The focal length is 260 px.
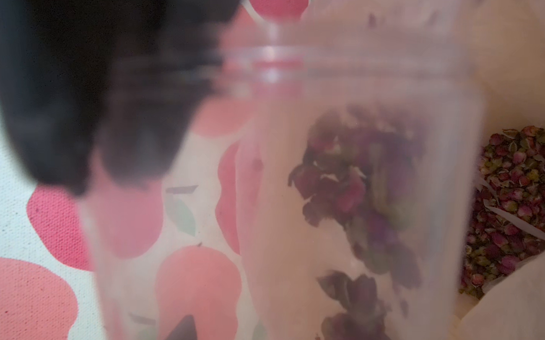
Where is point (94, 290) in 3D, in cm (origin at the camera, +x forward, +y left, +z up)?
(30.6, 21.3, -13.6)

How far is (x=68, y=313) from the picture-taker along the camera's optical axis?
0.29 m

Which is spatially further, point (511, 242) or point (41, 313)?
point (41, 313)

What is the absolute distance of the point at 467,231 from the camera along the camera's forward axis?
0.31m

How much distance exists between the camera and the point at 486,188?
0.27m

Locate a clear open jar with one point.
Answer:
(353, 117)

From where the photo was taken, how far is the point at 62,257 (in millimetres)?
293

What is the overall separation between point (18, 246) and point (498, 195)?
0.51 metres

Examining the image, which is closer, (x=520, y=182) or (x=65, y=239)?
(x=520, y=182)

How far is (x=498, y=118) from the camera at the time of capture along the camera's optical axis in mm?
250

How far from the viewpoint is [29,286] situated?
0.28m

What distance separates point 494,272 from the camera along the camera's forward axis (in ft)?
0.84

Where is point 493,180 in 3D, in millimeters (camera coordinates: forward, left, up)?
(257, -227, -11)

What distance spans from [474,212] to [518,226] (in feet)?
0.14

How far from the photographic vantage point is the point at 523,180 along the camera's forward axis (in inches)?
9.37

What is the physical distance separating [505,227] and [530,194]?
0.121 ft

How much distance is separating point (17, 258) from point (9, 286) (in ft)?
0.09
